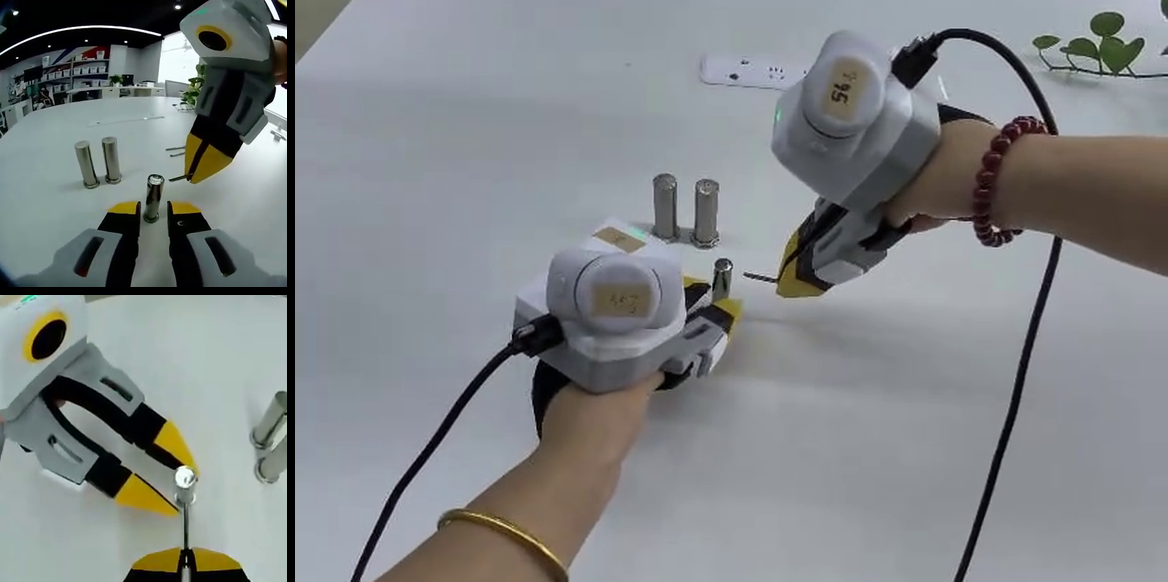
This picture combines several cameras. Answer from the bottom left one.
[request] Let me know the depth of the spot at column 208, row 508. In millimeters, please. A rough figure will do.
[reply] 161 mm
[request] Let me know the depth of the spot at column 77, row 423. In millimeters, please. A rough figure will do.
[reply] 231 mm
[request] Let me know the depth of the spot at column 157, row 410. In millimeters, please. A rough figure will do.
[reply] 218 mm
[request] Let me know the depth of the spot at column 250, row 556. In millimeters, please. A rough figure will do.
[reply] 133 mm
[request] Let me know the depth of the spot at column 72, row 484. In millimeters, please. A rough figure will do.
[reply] 195 mm
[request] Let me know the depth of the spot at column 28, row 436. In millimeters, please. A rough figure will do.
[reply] 113 mm
